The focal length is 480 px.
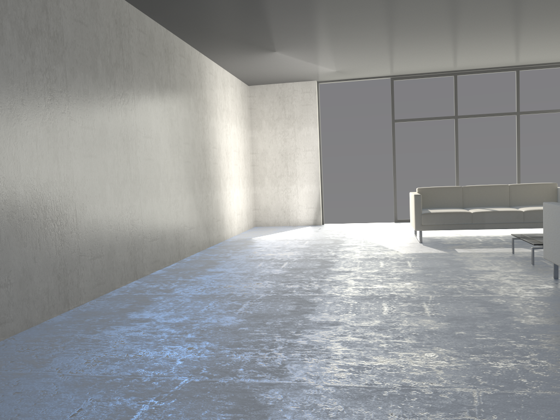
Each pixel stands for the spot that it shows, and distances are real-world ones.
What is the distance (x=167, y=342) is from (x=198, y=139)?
3.76 metres

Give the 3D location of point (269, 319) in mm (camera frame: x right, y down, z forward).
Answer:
(-62, 675, 2986)

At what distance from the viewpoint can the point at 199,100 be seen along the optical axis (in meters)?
6.12

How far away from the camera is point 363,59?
6927mm

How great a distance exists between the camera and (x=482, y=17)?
525 cm

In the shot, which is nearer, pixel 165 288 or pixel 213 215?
pixel 165 288

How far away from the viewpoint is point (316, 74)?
7795mm

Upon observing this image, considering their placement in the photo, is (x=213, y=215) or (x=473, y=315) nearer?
(x=473, y=315)

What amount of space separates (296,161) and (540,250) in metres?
4.41

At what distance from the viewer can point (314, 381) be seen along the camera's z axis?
6.75ft

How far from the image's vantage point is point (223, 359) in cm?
236

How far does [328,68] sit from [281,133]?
1.56 meters

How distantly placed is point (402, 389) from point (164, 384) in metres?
1.00

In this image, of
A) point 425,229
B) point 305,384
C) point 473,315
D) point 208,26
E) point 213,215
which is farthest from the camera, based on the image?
point 213,215

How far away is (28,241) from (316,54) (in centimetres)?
469

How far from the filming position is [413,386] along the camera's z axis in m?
1.97

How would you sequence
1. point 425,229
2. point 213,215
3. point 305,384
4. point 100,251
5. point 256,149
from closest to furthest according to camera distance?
point 305,384
point 100,251
point 425,229
point 213,215
point 256,149

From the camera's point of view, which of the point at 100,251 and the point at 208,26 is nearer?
the point at 100,251

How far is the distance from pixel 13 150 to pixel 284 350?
2009 mm

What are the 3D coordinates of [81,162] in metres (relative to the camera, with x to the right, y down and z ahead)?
(-1.47, -0.35, 3.61)

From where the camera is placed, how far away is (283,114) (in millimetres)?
8478

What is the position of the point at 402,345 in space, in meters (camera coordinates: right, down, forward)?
(0.61, 0.68, 2.44)

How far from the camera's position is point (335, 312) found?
3.08 m
